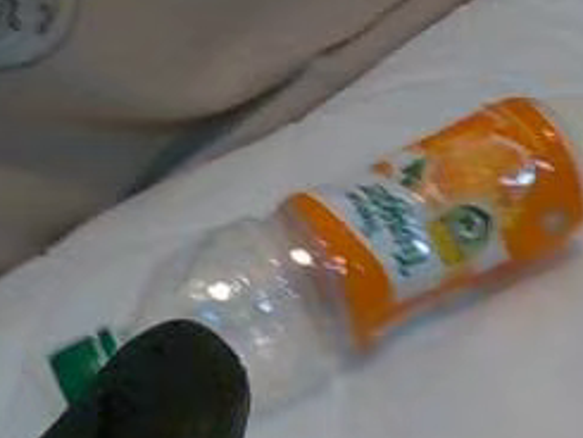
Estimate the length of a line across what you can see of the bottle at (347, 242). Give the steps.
Physical size ≈ 5.0 cm
Opposite edges: (321, 189), (390, 328)
Size in the image = sqrt((390 - 321)^2 + (328 - 189)^2) = 155 px
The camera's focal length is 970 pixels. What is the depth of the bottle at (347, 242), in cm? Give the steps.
Distance = focal length * physical size / size in the image = 970 * 5.0 / 155 = 31.3 cm
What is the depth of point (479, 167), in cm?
31.6
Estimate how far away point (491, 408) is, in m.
0.305
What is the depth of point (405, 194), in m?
0.310
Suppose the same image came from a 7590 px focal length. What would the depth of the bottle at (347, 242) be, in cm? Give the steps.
Distance = focal length * physical size / size in the image = 7590 * 5.0 / 155 = 244.8 cm
